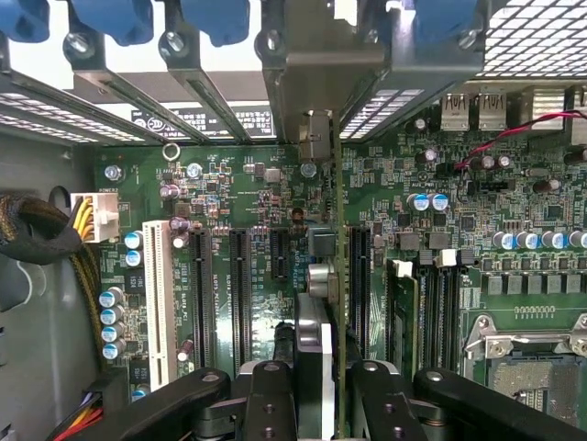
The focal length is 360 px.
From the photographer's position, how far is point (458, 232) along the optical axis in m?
0.188

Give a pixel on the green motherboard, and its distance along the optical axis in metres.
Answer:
(239,184), 0.185 metres

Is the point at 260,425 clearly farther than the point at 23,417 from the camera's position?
No

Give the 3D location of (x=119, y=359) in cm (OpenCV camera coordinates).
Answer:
(-9.1, 7.1, 18.9)

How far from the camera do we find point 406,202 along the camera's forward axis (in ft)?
0.611

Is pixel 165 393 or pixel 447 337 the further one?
pixel 447 337

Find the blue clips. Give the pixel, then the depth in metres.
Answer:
[215,18], 0.066 metres

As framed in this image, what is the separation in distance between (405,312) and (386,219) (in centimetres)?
4.8

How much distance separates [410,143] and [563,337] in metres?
0.129

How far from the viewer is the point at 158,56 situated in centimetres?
7.7

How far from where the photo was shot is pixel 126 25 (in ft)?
0.218

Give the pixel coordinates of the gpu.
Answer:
(337, 277)

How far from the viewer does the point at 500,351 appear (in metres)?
0.187

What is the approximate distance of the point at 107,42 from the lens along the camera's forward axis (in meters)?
0.074

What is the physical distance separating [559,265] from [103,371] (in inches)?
9.68

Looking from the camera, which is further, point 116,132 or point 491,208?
point 491,208

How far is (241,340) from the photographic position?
190 mm

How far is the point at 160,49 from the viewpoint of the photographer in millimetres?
75

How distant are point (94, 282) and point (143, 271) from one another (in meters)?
0.027

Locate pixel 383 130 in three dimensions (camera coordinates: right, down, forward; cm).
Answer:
(3.9, -4.0, 15.4)
